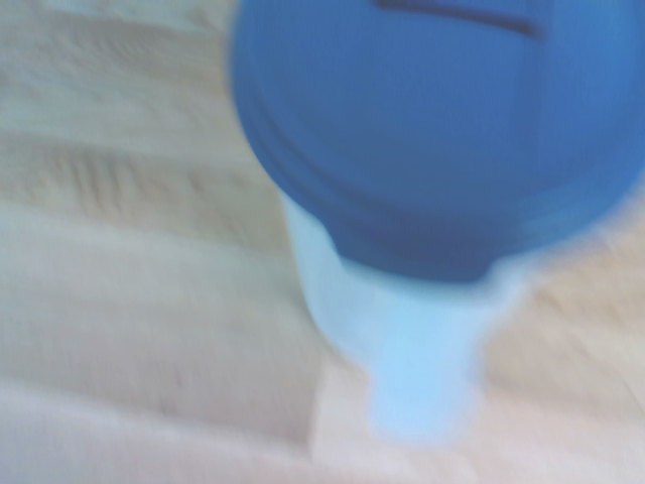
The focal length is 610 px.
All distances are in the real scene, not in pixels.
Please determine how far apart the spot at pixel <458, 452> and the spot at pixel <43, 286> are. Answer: ~0.255 m.
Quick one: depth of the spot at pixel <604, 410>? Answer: ~0.335 m.
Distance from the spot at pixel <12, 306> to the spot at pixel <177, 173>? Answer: ~0.125 m.
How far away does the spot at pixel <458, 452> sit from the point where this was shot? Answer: ~0.328 m.
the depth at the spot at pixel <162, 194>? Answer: ~0.391 m.
